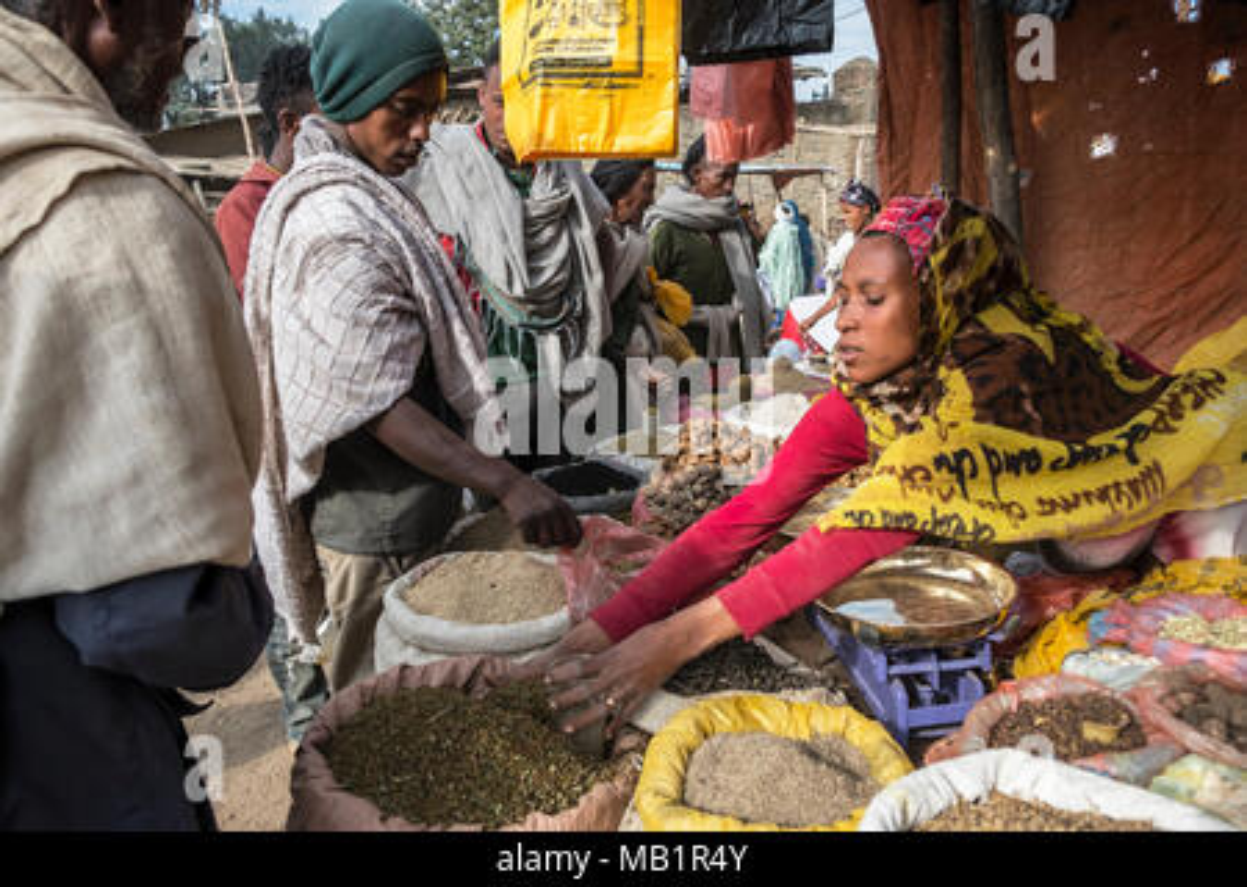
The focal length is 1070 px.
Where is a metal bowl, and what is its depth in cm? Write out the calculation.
Pixel: (921, 600)
Edges: (821, 608), (1015, 591)
Apparent size = √((1015 - 821)² + (608 - 591)²) = 195 px
True size ≈ 31.2 cm
Distance from the camera = focal length × true size / apparent size = 1070 × 31.2 / 195 = 171.2 cm
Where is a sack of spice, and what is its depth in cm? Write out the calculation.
Pixel: (1023, 799)
Edges: (879, 794), (1231, 830)
Apparent size = √((1231 - 879)² + (830 - 794)²) = 354 px
True size ≈ 39.2 cm
Distance from the camera = focal length × true size / apparent size = 1070 × 39.2 / 354 = 118.5 cm
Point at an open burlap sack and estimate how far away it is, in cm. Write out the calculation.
Pixel: (367, 816)
Edges: (297, 752), (635, 780)
Apparent size = √((635 - 297)² + (780 - 752)²) = 339 px
True size ≈ 40.0 cm
Distance from the camera = focal length × true size / apparent size = 1070 × 40.0 / 339 = 126.3 cm
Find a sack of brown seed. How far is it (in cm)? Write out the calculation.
Pixel: (450, 758)
Edges: (300, 749), (635, 771)
Apparent size = √((635 - 300)² + (771 - 749)²) = 336 px
True size ≈ 41.6 cm
Distance from the camera = focal length × true size / apparent size = 1070 × 41.6 / 336 = 132.5 cm
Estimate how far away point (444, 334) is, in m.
1.797
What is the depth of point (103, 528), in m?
0.929
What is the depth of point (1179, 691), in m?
1.357
